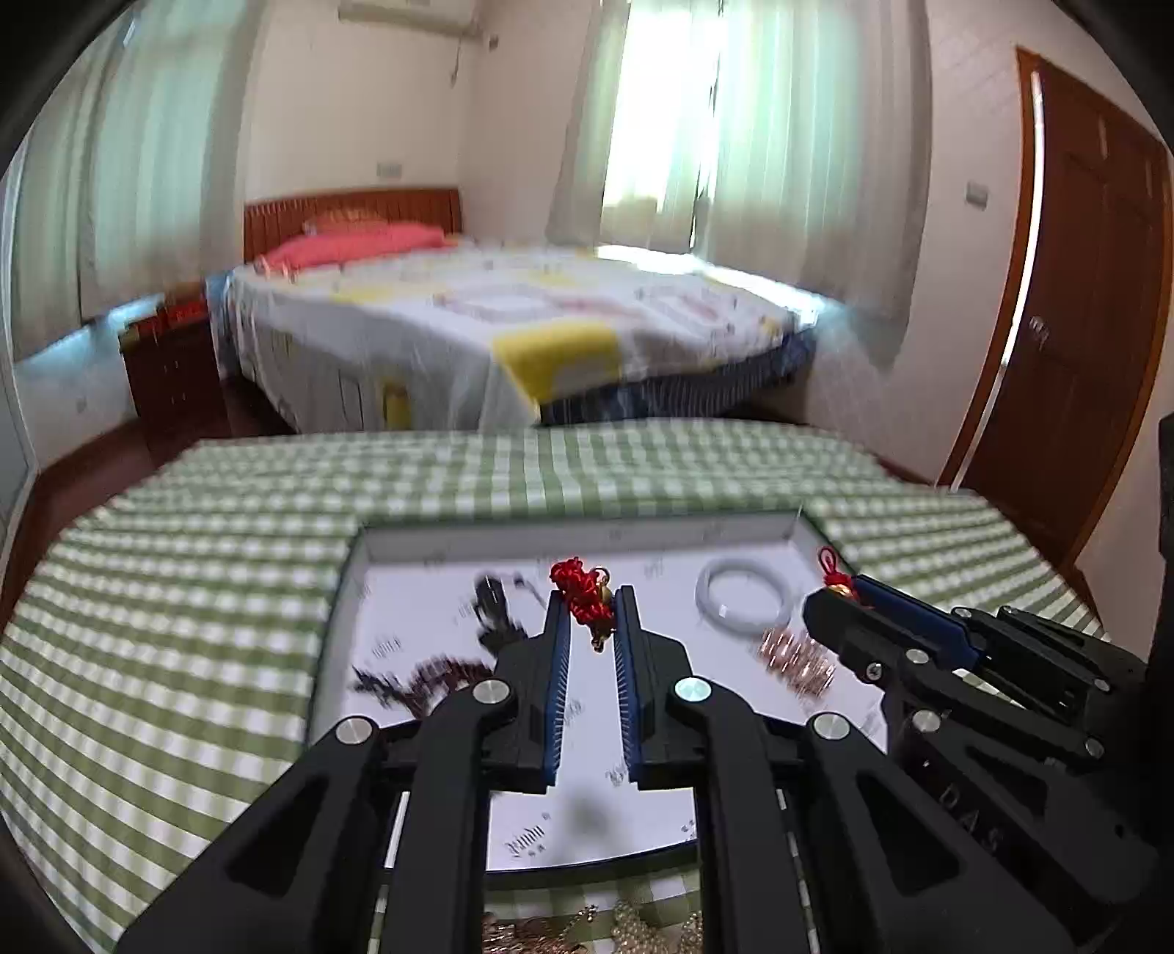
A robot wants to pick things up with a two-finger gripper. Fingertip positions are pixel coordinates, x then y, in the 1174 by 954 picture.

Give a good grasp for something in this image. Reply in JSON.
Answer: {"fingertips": [[455, 605], [522, 585]]}

